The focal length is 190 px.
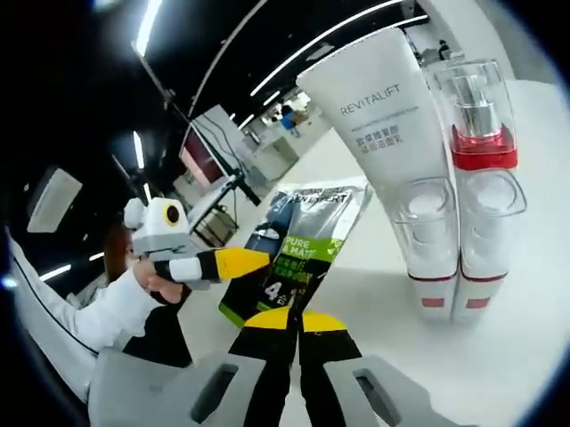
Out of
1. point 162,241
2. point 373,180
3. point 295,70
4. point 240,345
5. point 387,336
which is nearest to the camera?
point 240,345

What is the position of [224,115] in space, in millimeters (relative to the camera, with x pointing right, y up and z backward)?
(-1776, 2653, -3882)

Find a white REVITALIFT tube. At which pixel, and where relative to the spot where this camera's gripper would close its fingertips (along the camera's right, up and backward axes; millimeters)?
(383,107), offset (27, 106, 62)

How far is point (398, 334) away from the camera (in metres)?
0.122

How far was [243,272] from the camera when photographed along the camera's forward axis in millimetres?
157

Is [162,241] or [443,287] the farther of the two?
[162,241]

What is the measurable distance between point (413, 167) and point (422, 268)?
4.8 centimetres

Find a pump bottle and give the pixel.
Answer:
(481, 142)

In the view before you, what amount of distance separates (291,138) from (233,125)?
83.04 inches

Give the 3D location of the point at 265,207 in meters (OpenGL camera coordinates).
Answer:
(-0.096, 0.045, -0.583)

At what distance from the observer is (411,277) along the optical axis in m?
0.082

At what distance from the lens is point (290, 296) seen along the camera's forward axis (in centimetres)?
14.0

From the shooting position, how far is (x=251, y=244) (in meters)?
0.183

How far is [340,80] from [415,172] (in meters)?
0.056

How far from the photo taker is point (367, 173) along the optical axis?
3.78 inches

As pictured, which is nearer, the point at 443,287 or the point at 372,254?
the point at 443,287

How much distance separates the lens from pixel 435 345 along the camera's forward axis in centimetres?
9.3

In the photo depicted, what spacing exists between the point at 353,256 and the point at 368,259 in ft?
0.076

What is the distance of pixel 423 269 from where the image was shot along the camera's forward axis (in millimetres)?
71
